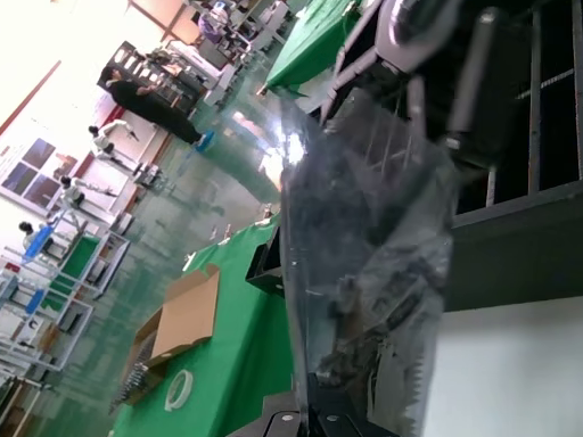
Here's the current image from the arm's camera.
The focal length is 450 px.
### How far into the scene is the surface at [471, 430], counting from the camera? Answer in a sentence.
The estimated depth of the surface at [471, 430] from the camera is 44.1 cm.

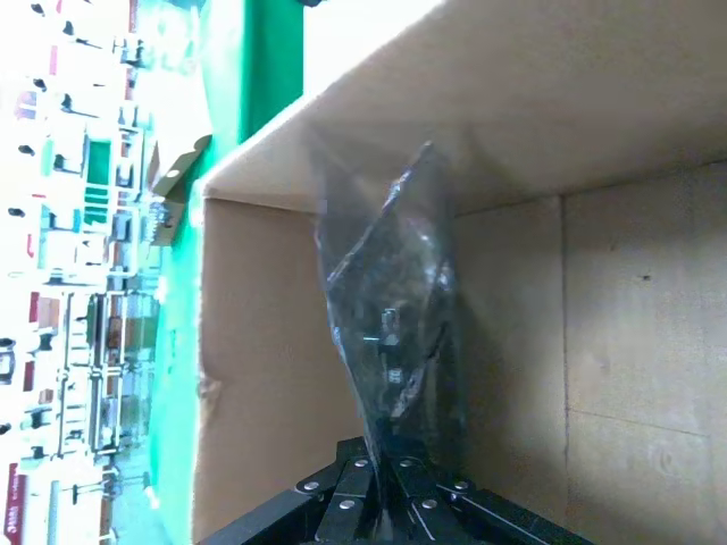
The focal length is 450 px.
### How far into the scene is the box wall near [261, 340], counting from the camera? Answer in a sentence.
The estimated depth of the box wall near [261, 340] from the camera is 25.8 cm.

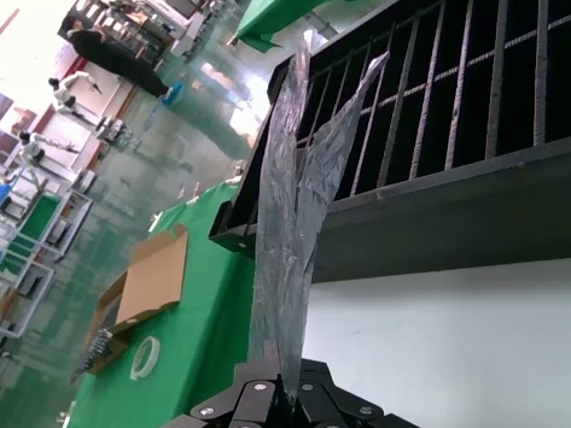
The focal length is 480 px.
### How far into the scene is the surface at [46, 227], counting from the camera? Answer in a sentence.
The estimated depth of the surface at [46, 227] from the camera is 607.1 cm.

